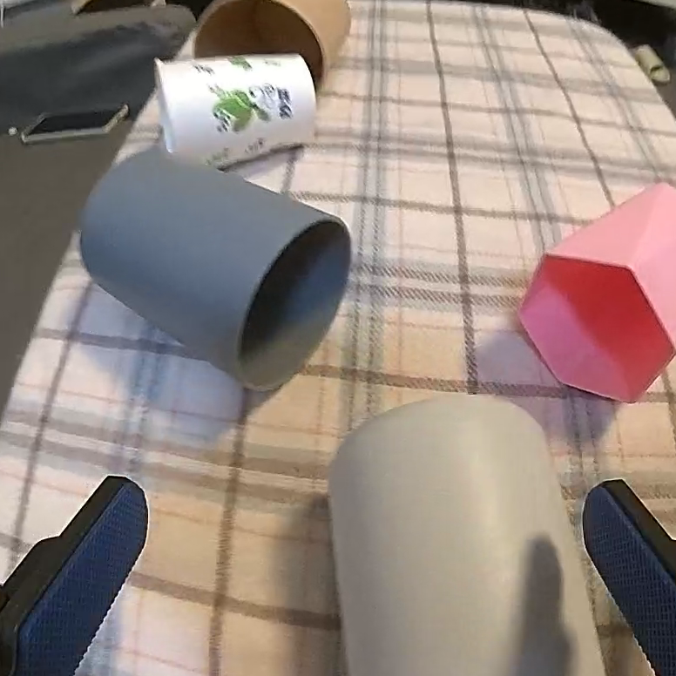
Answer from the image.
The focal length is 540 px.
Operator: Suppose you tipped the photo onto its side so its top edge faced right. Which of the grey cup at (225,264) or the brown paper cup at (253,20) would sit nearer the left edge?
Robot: The grey cup.
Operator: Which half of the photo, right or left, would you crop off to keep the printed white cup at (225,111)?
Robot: Right.
